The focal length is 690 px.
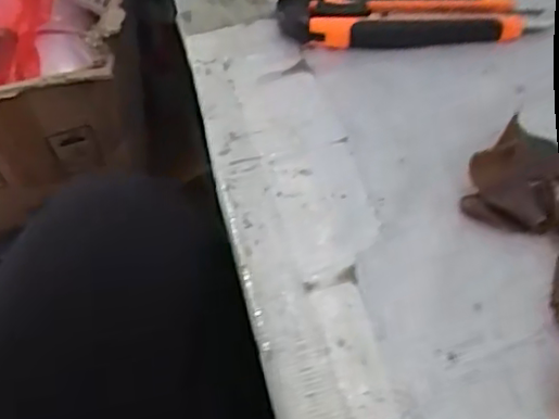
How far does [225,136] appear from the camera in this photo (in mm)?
374

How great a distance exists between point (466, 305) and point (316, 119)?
12.8 cm

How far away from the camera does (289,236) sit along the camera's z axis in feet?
1.091

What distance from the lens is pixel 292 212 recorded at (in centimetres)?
34.1

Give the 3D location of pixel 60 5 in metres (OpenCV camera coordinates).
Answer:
(-0.243, -0.225, 0.766)

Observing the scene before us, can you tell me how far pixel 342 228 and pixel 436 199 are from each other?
0.051 metres

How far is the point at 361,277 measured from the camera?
31.8cm

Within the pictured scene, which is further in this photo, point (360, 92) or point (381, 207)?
point (360, 92)

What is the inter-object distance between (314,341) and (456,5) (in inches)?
8.94

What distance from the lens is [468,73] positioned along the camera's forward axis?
394mm

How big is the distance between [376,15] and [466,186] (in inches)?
4.96

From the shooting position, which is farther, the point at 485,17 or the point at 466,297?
the point at 485,17

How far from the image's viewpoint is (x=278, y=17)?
42.2 centimetres

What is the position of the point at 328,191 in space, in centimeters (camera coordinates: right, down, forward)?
(2.4, -0.9, 34.7)

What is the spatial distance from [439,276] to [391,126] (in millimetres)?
94

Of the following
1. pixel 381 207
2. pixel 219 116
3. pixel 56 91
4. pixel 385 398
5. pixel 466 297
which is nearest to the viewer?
pixel 385 398

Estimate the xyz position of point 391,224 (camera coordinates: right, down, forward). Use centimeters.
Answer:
(5.5, 0.7, 33.9)

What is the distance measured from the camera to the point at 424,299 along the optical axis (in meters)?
0.313

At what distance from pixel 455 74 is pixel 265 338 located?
0.193 metres

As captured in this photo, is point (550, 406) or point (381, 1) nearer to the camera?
point (550, 406)

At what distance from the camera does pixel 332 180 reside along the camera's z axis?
0.352 metres

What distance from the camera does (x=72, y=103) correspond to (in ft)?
1.859

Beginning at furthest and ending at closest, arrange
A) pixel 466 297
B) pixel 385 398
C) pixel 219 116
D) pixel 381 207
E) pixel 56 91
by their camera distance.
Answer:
pixel 56 91 > pixel 219 116 > pixel 381 207 > pixel 466 297 > pixel 385 398
